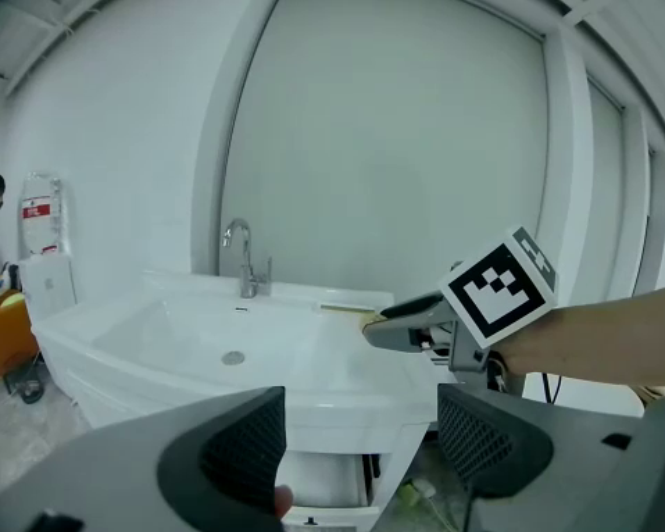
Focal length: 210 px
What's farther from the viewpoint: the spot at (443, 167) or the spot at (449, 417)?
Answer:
spot at (443, 167)
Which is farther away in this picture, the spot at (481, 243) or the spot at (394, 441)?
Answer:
spot at (481, 243)
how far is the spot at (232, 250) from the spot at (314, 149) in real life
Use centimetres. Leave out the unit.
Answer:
53.2
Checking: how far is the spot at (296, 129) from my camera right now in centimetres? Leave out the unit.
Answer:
78.1
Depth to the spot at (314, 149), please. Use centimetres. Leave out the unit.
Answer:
78.9
